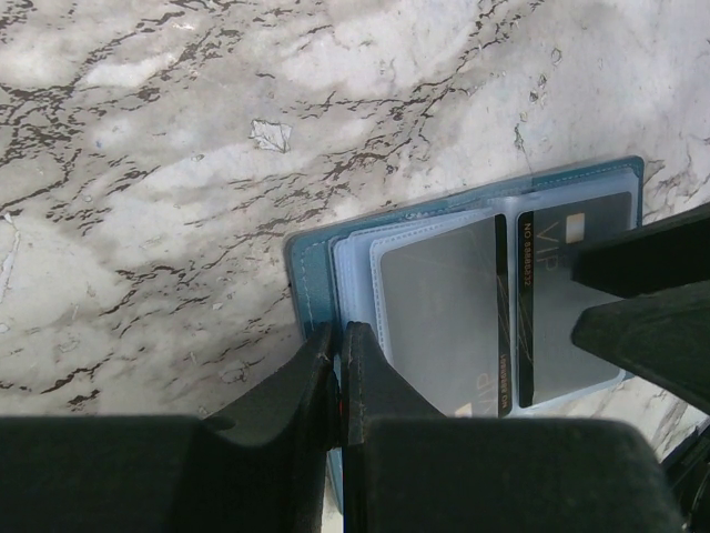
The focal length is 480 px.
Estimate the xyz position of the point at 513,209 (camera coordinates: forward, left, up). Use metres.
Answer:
(0.169, -0.056, 0.020)

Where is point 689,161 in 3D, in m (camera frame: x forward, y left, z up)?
(0.251, -0.179, 0.056)

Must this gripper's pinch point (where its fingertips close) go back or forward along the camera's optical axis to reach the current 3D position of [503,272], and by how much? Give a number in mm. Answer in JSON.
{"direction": "forward", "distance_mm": 24}

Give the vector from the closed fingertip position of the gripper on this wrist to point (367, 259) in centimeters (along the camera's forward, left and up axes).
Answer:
(-0.2, -0.8, 2.3)

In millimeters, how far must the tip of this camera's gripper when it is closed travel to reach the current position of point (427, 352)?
36

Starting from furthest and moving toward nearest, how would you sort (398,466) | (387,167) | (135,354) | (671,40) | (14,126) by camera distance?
(671,40) → (387,167) → (135,354) → (14,126) → (398,466)

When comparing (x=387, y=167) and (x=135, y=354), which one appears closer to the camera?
(x=135, y=354)

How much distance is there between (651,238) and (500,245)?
5.5 cm

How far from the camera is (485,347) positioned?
17.8 cm

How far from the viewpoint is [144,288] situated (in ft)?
0.406

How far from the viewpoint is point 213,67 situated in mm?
121

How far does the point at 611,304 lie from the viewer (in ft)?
0.468

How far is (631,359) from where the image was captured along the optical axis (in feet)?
0.457

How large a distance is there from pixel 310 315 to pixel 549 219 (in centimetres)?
9.6

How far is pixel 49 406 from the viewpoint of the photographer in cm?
11.8

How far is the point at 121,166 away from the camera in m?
0.115

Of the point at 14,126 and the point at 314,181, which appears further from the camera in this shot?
the point at 314,181

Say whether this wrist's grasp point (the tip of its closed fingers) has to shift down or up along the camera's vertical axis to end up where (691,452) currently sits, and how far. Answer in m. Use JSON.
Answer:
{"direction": "down", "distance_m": 0.112}

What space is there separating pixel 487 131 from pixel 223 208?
3.91 inches

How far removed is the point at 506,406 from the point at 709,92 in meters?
0.202

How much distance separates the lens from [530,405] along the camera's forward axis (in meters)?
0.196

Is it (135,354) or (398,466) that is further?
(135,354)

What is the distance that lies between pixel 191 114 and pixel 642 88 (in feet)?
0.663

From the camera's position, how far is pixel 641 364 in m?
0.139

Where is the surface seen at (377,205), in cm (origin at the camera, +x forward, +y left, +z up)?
(15.5, -0.7, 1.9)

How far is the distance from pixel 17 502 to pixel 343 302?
11.8 cm

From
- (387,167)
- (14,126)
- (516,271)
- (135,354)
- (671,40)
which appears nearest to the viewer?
(14,126)
